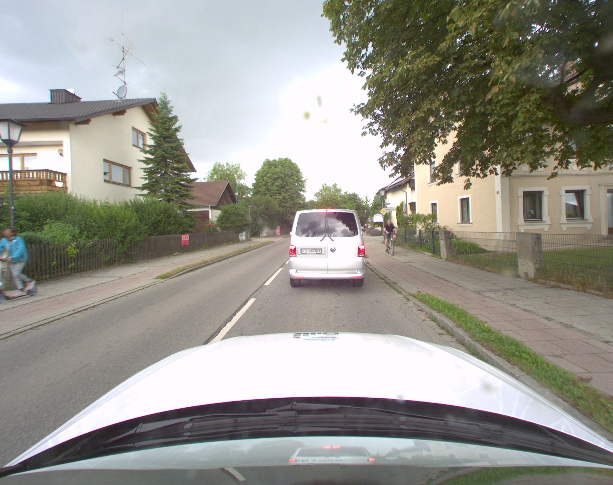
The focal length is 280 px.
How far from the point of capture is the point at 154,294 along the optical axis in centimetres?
678

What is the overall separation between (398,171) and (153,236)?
1312 cm

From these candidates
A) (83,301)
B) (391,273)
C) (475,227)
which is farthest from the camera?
(475,227)

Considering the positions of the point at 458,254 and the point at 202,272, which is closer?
the point at 202,272

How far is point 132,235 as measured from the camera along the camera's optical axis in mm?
12362

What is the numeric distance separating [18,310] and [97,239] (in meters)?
5.71

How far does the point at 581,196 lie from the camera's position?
12.8 m

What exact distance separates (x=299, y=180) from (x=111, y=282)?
47.2 metres

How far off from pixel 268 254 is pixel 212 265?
4.42 meters

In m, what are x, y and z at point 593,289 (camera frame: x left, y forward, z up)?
(-5.26, 5.13, -0.84)

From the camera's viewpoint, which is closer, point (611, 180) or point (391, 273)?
point (391, 273)

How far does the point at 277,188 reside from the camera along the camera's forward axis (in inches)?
1960

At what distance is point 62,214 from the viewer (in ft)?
36.4

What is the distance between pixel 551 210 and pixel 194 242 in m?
18.9

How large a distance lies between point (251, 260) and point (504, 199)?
1185cm

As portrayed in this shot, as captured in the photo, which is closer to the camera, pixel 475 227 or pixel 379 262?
pixel 379 262

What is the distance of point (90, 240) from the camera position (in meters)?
10.8

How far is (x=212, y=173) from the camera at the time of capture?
4808 centimetres

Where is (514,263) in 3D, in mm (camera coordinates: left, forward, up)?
(-5401, 7265, -535)

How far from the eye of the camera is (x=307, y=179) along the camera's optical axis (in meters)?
56.0

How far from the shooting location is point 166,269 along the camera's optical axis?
1041cm

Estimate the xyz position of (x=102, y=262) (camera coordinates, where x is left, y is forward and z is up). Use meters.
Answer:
(7.33, 10.34, -0.67)

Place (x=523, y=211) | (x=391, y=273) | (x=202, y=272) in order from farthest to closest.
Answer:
(x=523, y=211), (x=202, y=272), (x=391, y=273)
